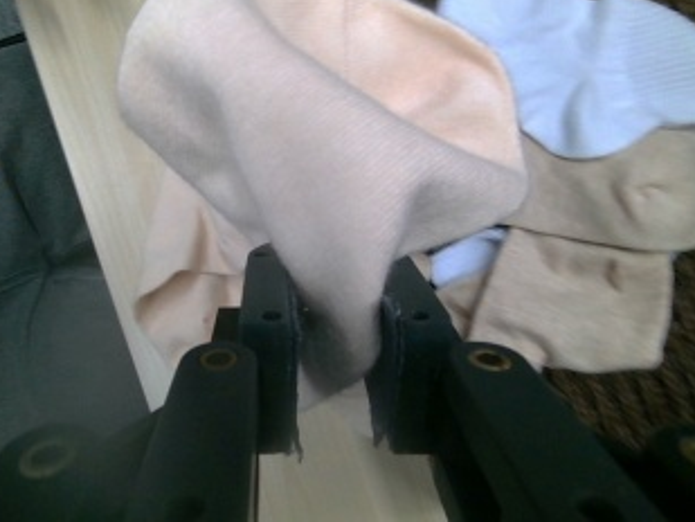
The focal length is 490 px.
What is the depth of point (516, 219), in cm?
24.7
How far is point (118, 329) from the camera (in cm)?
39.2
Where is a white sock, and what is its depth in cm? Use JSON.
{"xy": [619, 70], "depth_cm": 24.3}
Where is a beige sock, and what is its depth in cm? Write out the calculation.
Location: (574, 307)
Edge pixels: (482, 290), (668, 320)
Apparent size = √((668 − 482)² + (320 − 290)²) = 188 px
Physical size ≈ 8.6 cm
Distance from the camera = focal length × physical size ÷ apparent size = 490 × 8.6 ÷ 188 = 22.4 cm
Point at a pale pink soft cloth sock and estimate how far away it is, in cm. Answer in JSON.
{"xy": [316, 100], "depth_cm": 8.4}
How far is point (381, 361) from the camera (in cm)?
8.8
